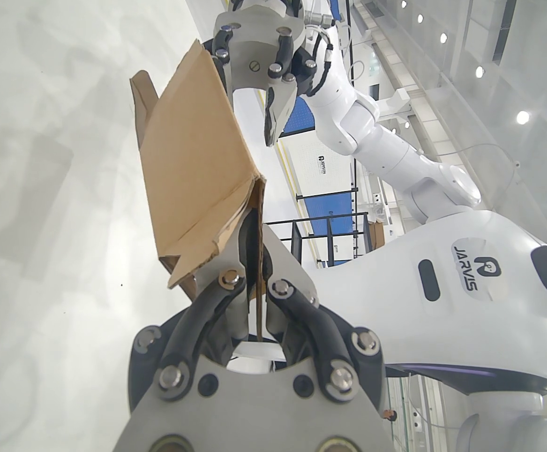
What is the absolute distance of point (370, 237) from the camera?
1.973 metres

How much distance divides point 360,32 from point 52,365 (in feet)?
23.835

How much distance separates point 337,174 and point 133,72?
3.760 meters

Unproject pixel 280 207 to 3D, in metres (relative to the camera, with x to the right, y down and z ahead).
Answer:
(0.100, -0.274, 3.311)

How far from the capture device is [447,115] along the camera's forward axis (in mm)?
4398

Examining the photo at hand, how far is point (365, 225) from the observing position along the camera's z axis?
2044 millimetres

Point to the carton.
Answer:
[195,162]

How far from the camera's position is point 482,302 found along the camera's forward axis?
0.307 meters

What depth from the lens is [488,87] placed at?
3.446 meters

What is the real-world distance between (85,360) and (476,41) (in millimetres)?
5626

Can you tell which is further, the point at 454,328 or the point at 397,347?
the point at 397,347

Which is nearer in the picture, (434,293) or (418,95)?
(434,293)

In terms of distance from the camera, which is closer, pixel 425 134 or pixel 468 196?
pixel 468 196

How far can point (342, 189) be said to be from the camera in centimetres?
395.0

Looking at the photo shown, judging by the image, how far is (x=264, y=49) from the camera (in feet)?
0.519

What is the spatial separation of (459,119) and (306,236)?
3.713m

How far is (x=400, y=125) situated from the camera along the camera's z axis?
521.3cm

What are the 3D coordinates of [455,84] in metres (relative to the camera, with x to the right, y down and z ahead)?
(3.369, -2.607, 4.082)
